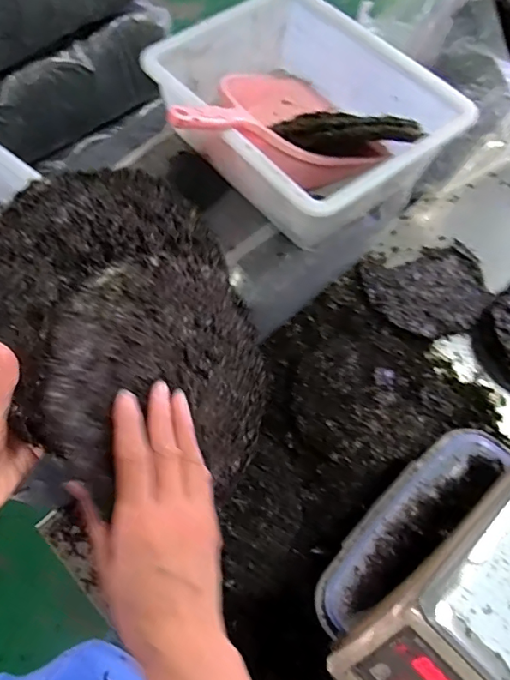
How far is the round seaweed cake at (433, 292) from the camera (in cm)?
83.7
